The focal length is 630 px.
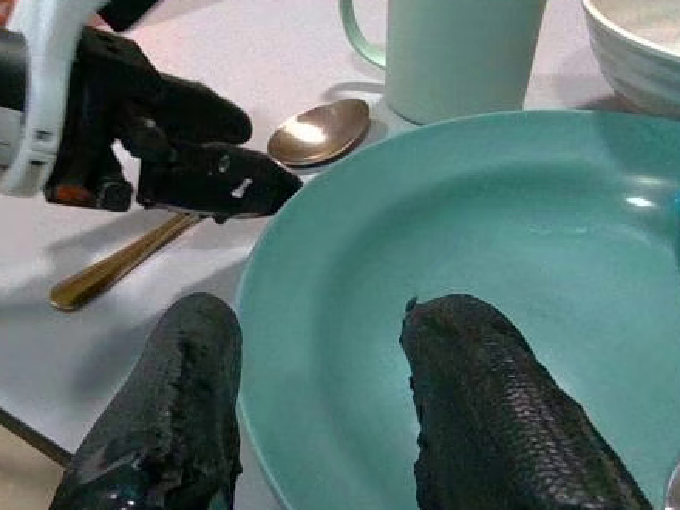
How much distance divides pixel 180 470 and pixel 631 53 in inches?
9.97

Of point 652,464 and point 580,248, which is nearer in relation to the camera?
point 652,464

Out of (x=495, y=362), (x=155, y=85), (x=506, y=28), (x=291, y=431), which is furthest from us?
(x=506, y=28)

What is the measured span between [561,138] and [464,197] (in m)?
0.05

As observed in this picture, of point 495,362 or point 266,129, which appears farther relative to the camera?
point 266,129

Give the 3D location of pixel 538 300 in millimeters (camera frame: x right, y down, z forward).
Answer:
(68, 16, 225)

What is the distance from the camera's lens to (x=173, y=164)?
0.22 m

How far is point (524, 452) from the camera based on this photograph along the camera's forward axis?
0.07 meters

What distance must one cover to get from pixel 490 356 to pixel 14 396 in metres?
0.19

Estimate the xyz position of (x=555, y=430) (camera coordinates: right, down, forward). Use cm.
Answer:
(2.2, 1.8, 6.6)

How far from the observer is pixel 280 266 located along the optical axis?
0.21 meters

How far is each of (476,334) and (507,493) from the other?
2.4cm

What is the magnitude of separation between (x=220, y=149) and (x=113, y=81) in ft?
0.14

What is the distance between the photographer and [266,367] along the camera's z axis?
18.3cm

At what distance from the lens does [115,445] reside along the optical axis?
6.2 cm

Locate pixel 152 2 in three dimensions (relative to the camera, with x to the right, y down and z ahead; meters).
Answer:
(-0.063, -0.084, 0.205)

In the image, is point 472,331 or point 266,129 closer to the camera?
point 472,331

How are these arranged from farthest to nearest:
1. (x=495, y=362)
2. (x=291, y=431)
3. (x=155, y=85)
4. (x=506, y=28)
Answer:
(x=506, y=28), (x=155, y=85), (x=291, y=431), (x=495, y=362)

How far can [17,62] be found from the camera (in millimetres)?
191

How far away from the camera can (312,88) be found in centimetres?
37.4

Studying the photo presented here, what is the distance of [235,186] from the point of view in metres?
0.23

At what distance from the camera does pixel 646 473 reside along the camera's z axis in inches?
6.92

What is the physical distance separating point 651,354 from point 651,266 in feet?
0.14
